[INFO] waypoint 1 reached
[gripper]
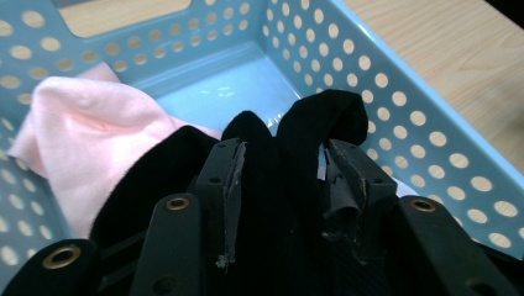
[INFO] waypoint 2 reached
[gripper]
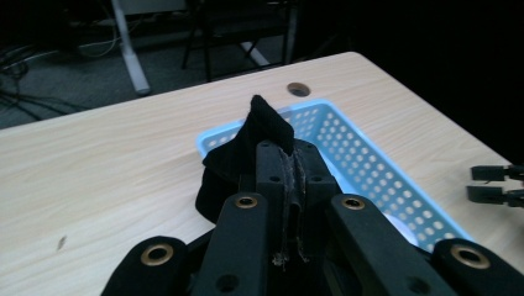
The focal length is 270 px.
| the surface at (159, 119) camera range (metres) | 0.45 |
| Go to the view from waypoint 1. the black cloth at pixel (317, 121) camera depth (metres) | 0.13 |
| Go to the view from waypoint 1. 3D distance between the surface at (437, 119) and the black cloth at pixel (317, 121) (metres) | 0.07 |
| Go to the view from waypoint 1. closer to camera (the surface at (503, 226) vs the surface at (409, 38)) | surface at (503, 226) |
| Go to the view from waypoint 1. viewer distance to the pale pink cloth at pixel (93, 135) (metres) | 0.17 |
